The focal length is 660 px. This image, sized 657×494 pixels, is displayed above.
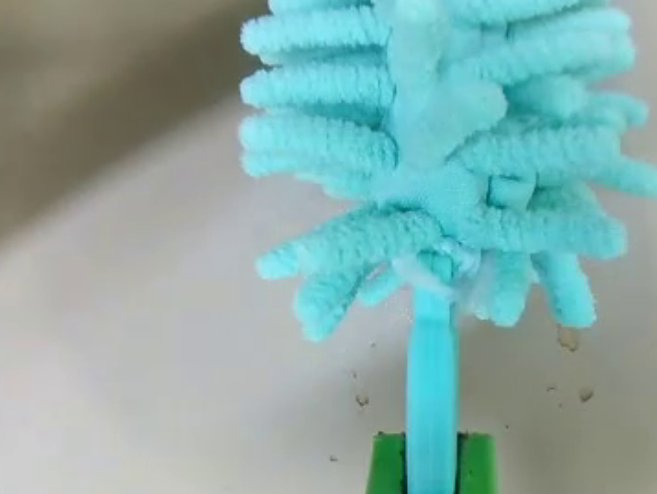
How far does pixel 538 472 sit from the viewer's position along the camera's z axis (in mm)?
224

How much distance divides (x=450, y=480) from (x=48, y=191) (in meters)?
0.210

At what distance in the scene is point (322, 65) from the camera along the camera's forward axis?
0.111 m

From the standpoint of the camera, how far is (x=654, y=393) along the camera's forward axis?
0.699 ft

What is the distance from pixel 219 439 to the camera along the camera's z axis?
25.0cm

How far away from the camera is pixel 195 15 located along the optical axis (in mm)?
242

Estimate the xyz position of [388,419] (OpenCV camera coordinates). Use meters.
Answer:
(0.021, 0.062, 0.234)

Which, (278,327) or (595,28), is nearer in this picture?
(595,28)

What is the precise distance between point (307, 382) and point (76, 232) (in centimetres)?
11.2

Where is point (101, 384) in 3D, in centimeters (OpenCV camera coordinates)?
(-9.5, 5.5, 26.1)

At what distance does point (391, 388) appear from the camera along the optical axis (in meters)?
0.233

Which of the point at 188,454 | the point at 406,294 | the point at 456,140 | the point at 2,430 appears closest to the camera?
the point at 456,140

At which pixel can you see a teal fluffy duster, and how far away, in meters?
[441,89], 0.101 meters

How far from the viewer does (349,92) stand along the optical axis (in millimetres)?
109

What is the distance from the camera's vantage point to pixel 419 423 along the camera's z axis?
12.2 cm

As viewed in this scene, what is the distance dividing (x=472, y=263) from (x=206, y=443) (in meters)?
0.175

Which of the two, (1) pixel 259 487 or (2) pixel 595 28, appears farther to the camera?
(1) pixel 259 487

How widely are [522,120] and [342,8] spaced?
0.119ft
